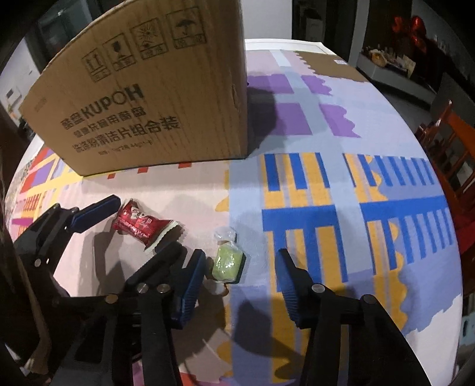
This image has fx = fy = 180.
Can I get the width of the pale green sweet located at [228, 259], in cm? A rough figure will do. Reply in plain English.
The breadth of the pale green sweet located at [228, 259] is about 2 cm.

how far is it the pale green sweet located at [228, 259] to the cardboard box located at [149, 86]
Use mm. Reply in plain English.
Between the pale green sweet located at [228, 259] and the cardboard box located at [149, 86], the distance is 126 mm.

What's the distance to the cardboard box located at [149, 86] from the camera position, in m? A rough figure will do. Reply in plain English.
The distance from the camera to the cardboard box located at [149, 86] is 0.09 m.

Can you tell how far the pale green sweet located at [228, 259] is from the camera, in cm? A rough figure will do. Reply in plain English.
The pale green sweet located at [228, 259] sits 12 cm from the camera.

